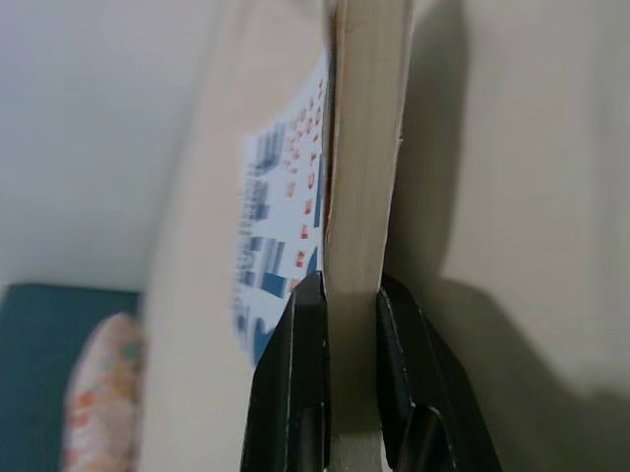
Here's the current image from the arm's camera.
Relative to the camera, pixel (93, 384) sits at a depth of eight hundred sixty-four millimetres.
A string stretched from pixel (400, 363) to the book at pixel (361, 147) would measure forty-one millimetres.
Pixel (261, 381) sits sixty-nine millimetres from the camera.
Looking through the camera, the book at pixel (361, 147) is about seventy-eight millimetres away.
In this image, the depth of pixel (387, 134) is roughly seventy-nine millimetres.
